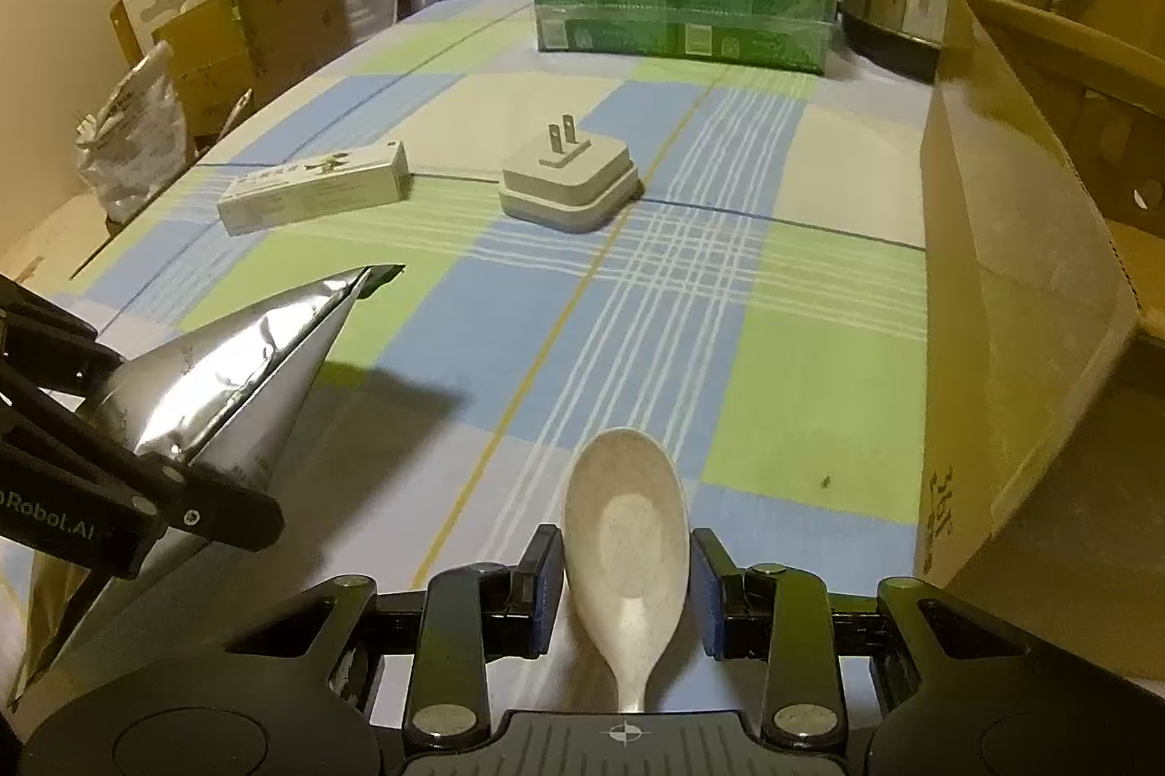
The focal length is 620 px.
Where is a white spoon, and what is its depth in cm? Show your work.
Position in the image: (626, 535)
Edges: (609, 430), (648, 679)
Apparent size = √((648 − 609)² + (679 − 430)²) = 252 px
Real size ≈ 6.0 cm
Depth = focal length × real size ÷ apparent size = 620 × 6.0 ÷ 252 = 14.8 cm
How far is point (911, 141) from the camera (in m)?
0.383
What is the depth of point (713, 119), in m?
0.401
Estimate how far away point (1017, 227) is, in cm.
13.9
